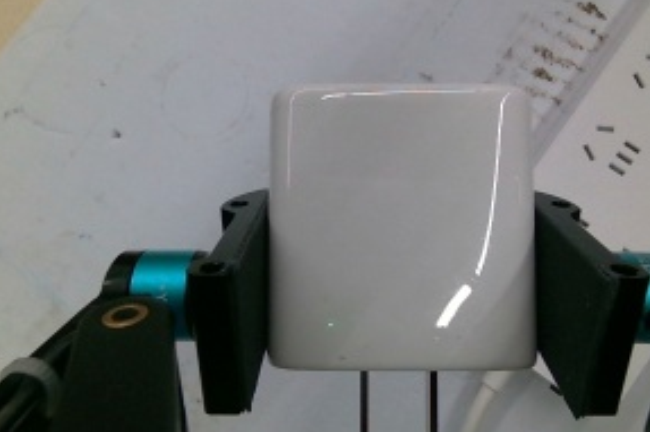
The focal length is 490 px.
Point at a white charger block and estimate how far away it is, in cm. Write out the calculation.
Position in the image: (402, 206)
Opposite edges: (403, 87), (403, 369)
Size in pixels = 369 − 87 = 282 px
True size ≈ 5.1 cm
Distance from the camera = focal length × true size / size in pixels = 490 × 5.1 / 282 = 8.9 cm
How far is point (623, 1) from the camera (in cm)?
26.2
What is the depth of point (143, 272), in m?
0.082
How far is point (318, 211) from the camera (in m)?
0.090
